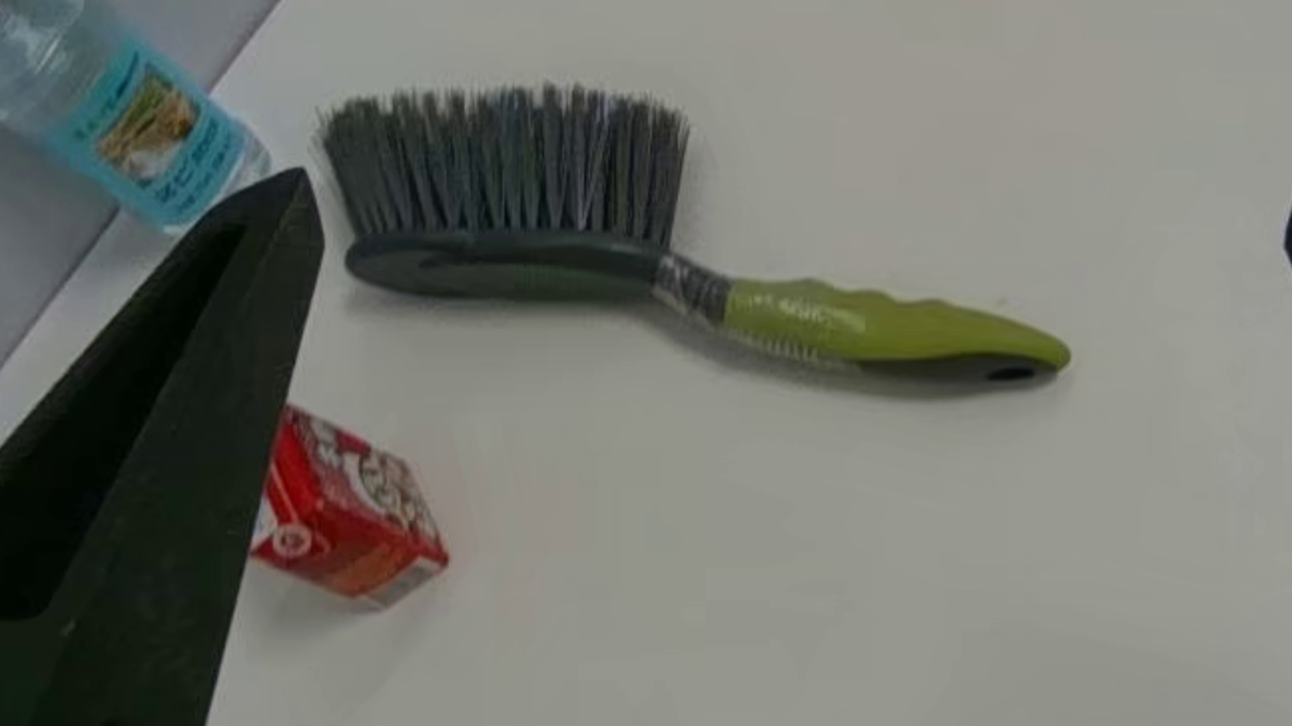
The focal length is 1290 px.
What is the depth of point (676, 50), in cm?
55.0
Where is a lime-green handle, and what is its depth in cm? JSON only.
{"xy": [798, 316], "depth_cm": 44.2}
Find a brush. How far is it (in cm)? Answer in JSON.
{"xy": [507, 182], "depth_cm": 48.4}
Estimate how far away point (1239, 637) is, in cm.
38.8
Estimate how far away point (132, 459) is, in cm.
8.3
